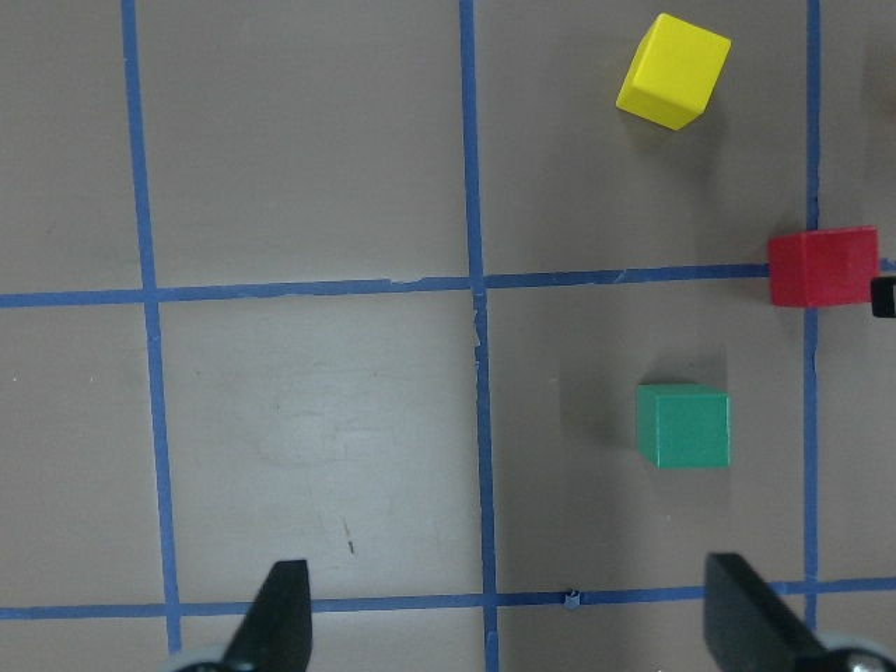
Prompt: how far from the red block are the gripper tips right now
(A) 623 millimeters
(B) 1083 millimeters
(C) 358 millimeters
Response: (C) 358 millimeters

